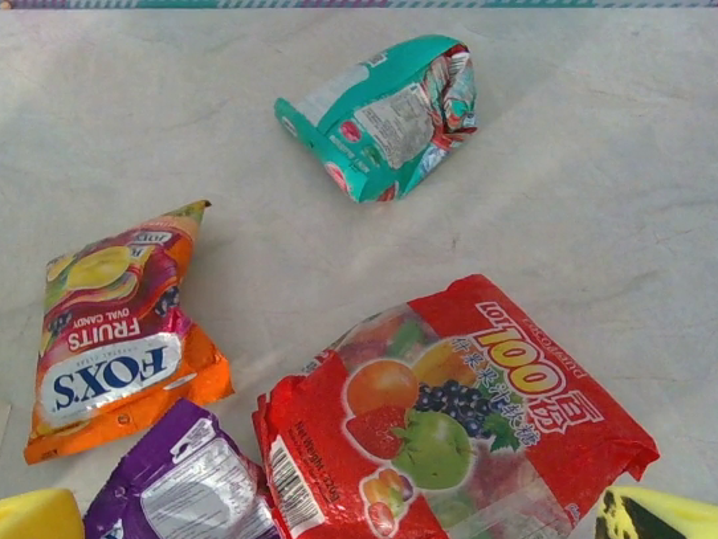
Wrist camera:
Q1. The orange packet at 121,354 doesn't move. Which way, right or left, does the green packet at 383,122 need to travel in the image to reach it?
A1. left

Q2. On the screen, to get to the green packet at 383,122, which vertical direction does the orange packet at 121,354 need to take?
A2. up

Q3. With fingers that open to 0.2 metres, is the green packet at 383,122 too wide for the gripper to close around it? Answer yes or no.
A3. No.

